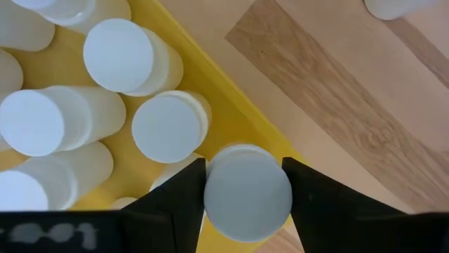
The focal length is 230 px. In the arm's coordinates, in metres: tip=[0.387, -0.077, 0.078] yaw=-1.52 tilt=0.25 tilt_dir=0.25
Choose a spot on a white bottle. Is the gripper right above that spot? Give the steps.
White bottle: pixel (246, 191)
Spot straight below the gripper: (247, 168)
Error right in the image: about -0.001 m
Error up in the image: about -0.004 m
Image right, in the arm's axes = (cos(yaw), sin(yaw)) = (cos(-1.52), sin(-1.52)) = (0.051, -0.999)
Image up, in the arm's axes = (-sin(yaw), cos(yaw)) = (0.999, 0.051)
Move = error right * image right + error up * image up = -0.001 * (0.051, -0.999) + (-0.004) * (0.999, 0.051) = (-0.004, 0.001) m
Target = tip + move = (0.387, -0.077) + (-0.004, 0.001) = (0.383, -0.076) m
Distance to move = sqrt((-0.004)^2 + 0.001^2) = 0.004 m
Lined up (within 0.02 m)? 0.004 < 0.02, so yes
